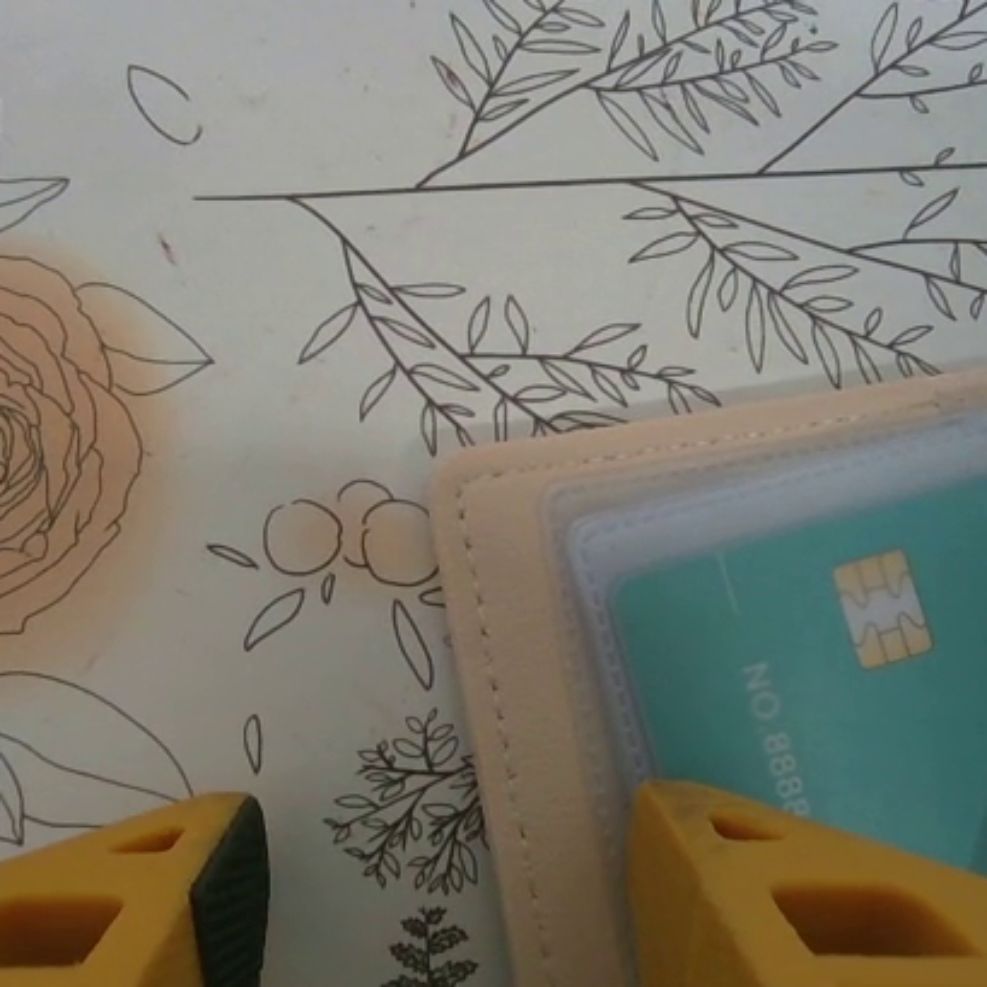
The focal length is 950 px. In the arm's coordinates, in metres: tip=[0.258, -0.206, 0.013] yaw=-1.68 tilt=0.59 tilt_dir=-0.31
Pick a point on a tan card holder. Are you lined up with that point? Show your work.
Tan card holder: pixel (536, 734)
Where the gripper would land: (438, 820)
Error right in the picture ~ 0.010 m
Error up in the picture ~ 0.008 m
Picture right, in the arm's axes = (cos(yaw), sin(yaw)) = (cos(-1.68), sin(-1.68)) = (-0.109, -0.994)
Picture up, in the arm's axes = (-sin(yaw), cos(yaw)) = (0.994, -0.109)
Move = error right * picture right + error up * picture up = 0.010 * (-0.109, -0.994) + 0.008 * (0.994, -0.109) = (0.007, -0.011) m
Target = tip + move = (0.258, -0.206) + (0.007, -0.011) = (0.265, -0.217) m
Length of the move = sqrt(0.007**2 + (-0.011)**2) = 0.013 m
Lined up (within 0.02 m)? 0.013 < 0.02, so yes
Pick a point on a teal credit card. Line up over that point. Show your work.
Teal credit card: pixel (910, 672)
Where the gripper would land: (438, 820)
Error right in the picture ~ 0.050 m
Error up in the picture ~ 0.015 m
Picture right, in the arm's axes = (cos(yaw), sin(yaw)) = (cos(-1.68), sin(-1.68)) = (-0.109, -0.994)
Picture up, in the arm's axes = (-sin(yaw), cos(yaw)) = (0.994, -0.109)
Move = error right * picture right + error up * picture up = 0.050 * (-0.109, -0.994) + 0.015 * (0.994, -0.109) = (0.009, -0.051) m
Target = tip + move = (0.258, -0.206) + (0.009, -0.051) = (0.267, -0.257) m
Length of the move = sqrt(0.009**2 + (-0.051)**2) = 0.052 m
Lined up before moving (within 0.02 m)? 0.052 >= 0.02, so no
